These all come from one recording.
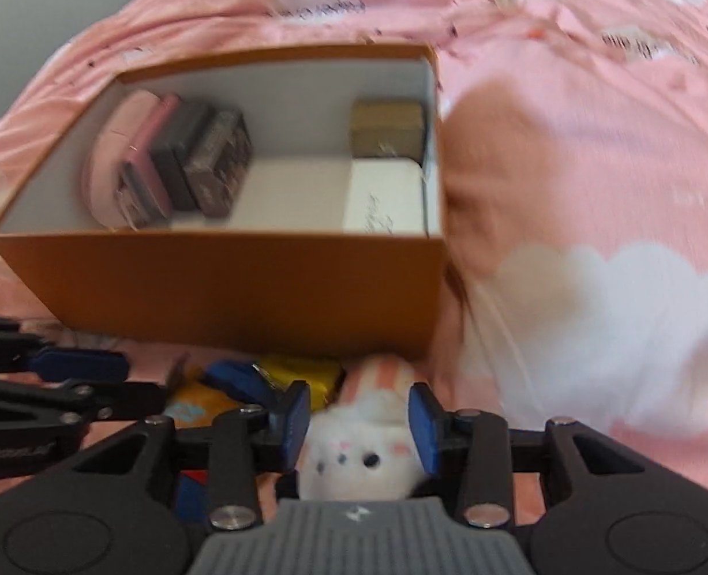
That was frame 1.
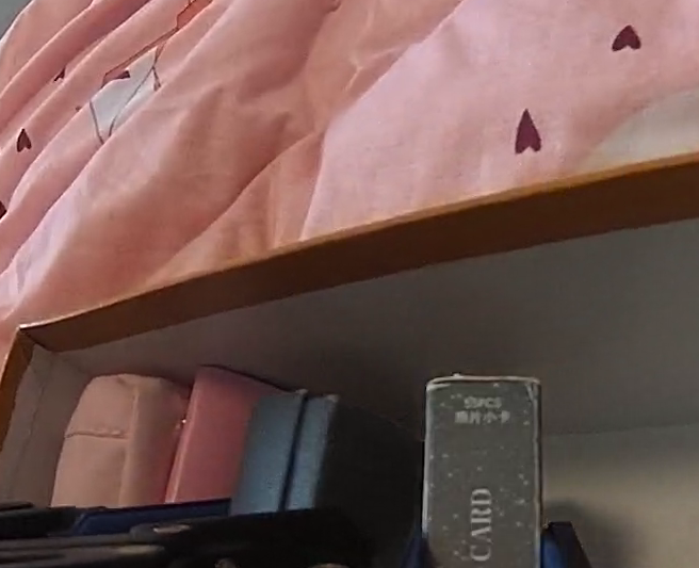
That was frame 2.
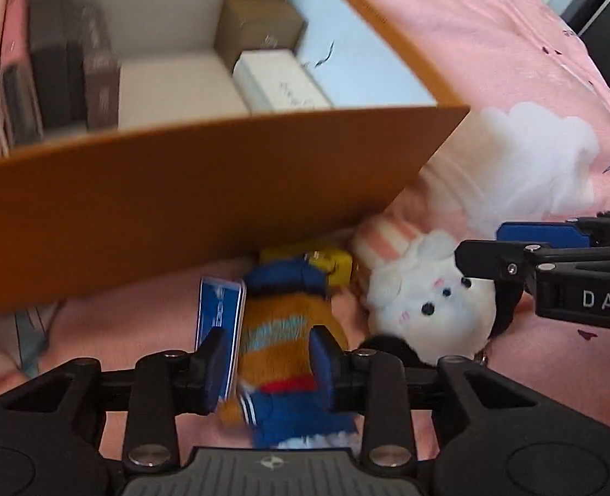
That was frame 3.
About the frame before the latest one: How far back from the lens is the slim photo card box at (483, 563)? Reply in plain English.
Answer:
Approximately 0.128 meters.
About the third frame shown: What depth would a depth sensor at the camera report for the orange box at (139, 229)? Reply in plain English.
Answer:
Estimated at 0.168 meters.
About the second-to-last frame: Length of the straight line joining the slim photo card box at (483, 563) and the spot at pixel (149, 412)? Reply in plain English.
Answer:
It comes to 0.124 meters.
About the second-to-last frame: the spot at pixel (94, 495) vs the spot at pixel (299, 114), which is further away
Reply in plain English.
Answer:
Probably the spot at pixel (299, 114).
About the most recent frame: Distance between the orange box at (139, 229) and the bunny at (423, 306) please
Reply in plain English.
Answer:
Approximately 0.135 meters.
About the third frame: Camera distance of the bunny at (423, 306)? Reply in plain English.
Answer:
That's 0.186 meters.
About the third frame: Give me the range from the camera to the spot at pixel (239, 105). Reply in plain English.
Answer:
Estimated at 0.311 meters.
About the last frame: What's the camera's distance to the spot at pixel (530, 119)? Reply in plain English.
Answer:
The depth is 0.276 meters.
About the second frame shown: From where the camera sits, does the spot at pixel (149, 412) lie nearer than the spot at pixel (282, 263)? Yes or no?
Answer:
no
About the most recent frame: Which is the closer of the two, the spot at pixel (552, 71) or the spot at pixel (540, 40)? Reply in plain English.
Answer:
Going with the spot at pixel (552, 71).
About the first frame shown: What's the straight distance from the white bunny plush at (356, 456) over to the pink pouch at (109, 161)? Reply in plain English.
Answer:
Roughly 0.295 meters in a straight line.
